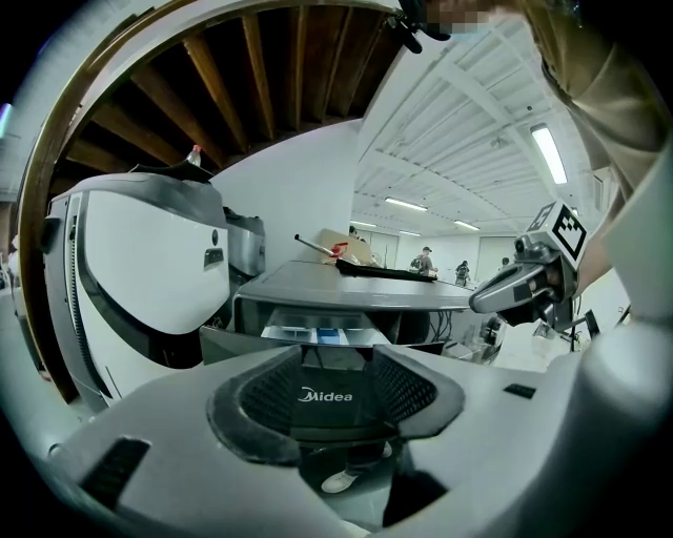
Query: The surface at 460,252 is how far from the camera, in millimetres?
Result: 4551
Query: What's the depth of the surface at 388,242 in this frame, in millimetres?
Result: 4865
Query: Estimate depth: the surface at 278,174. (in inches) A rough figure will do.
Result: 52
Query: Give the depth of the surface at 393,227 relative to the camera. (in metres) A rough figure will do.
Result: 4.51
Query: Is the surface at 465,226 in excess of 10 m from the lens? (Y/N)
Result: N.
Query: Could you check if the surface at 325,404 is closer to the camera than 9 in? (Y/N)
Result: Y.
